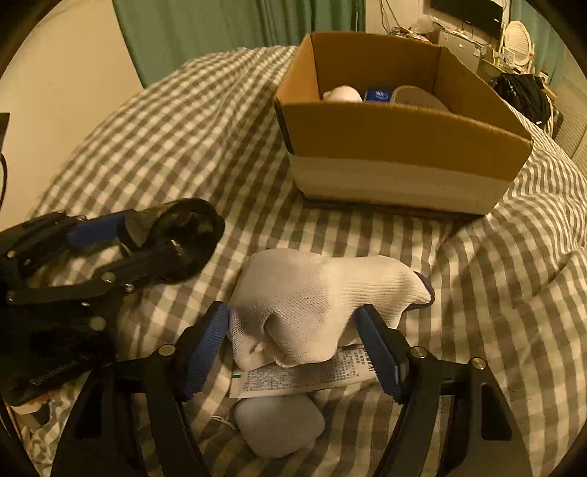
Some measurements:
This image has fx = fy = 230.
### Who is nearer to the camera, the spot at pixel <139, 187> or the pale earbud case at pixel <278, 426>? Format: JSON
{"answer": "pale earbud case at pixel <278, 426>"}

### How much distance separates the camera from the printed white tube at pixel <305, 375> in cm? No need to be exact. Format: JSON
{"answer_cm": 12}

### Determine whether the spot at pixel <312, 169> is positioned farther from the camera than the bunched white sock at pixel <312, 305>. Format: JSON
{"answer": true}

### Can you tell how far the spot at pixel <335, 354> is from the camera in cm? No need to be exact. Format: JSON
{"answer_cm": 12}

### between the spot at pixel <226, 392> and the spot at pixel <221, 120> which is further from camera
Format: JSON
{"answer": "spot at pixel <221, 120>"}

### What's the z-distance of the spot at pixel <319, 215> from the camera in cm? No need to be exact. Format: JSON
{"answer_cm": 19}

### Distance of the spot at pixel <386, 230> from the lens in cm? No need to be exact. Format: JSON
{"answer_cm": 18}

